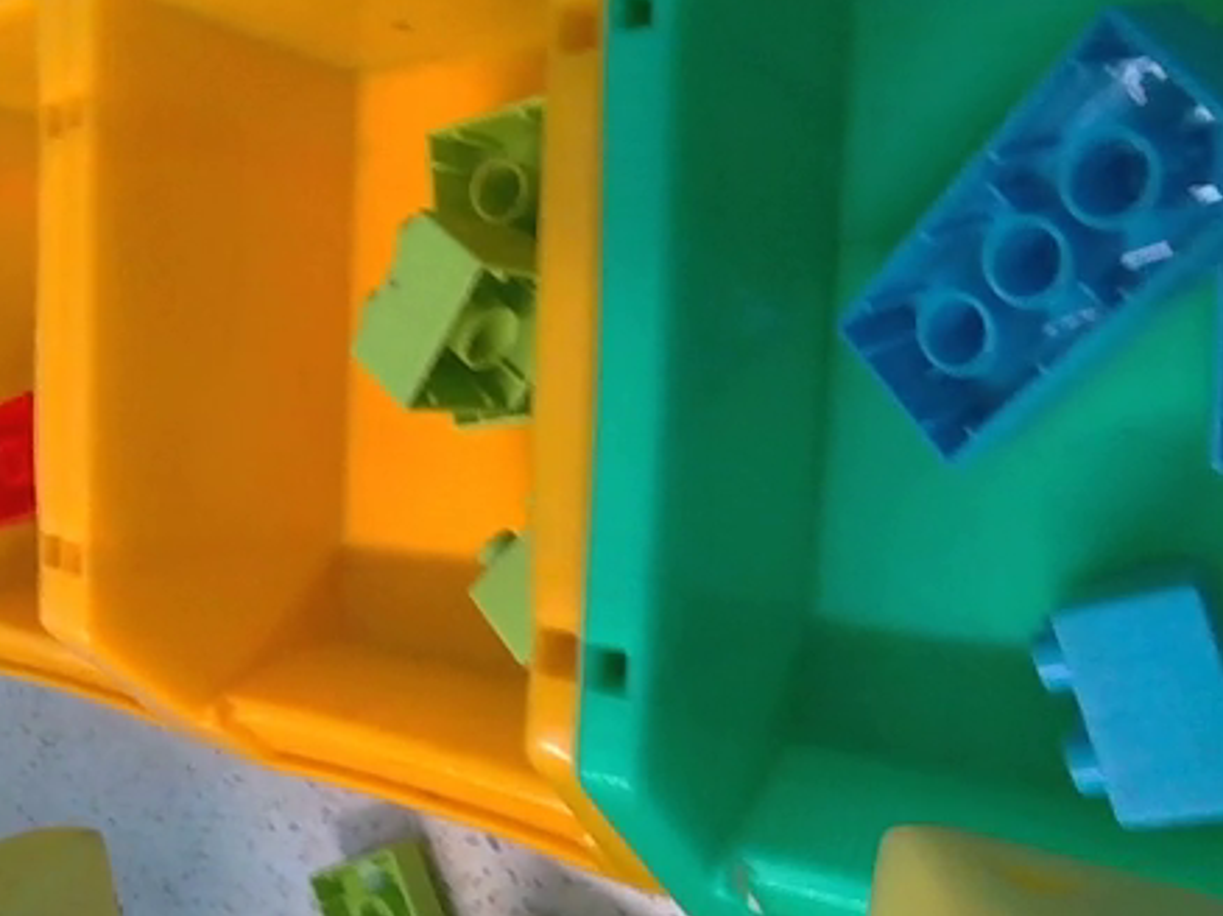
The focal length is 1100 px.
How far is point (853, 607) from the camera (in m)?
0.206
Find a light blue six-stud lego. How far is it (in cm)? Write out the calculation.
Location: (1154, 149)
Opposite edges: (1001, 128), (1149, 309)
Size in the image = sqrt((1149 - 1001)^2 + (309 - 128)^2) = 234 px
Real size ≈ 3.2 cm
Distance = focal length * real size / size in the image = 1100 * 3.2 / 234 = 15.0 cm
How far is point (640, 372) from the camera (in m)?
0.146
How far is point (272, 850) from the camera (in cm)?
30.9
